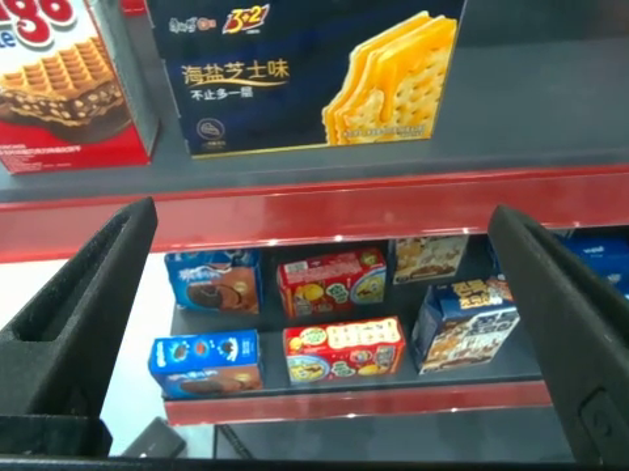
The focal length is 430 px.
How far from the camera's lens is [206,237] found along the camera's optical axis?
10.35 inches

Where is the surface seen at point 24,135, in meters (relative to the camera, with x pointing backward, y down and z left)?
(-0.240, -0.058, 0.168)

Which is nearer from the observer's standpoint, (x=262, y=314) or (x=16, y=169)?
(x=16, y=169)

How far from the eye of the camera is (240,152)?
0.259 m

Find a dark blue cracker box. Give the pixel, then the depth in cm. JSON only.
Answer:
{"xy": [308, 72], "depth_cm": 22.7}

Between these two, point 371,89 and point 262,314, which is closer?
point 371,89

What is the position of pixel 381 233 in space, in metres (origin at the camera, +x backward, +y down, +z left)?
(-0.265, -0.001, -0.040)

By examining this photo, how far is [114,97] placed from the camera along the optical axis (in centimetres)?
23.2

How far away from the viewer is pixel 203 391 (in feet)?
1.712

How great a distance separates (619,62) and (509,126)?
0.122 m

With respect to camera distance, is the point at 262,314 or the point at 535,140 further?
the point at 262,314

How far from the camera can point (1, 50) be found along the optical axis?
20.7 cm

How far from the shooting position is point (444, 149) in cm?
25.6

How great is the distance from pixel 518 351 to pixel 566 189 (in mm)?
375

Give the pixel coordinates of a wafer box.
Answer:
(41,79)

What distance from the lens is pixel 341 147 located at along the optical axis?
0.857ft

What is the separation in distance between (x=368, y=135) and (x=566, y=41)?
190 millimetres

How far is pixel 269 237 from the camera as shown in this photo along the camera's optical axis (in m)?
0.265

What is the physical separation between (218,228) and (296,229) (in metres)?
0.048
